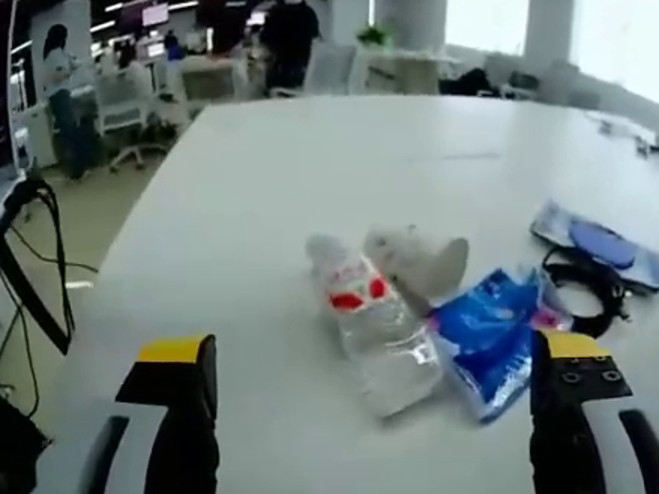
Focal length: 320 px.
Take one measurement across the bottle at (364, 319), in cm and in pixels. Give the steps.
Physical span: about 5.0 cm
Edges: (339, 331), (404, 302)
Apparent span = sqrt((404 - 339)^2 + (331 - 302)^2) = 71 px
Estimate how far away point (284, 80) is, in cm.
244.9
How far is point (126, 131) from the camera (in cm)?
225.5
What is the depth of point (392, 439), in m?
0.174
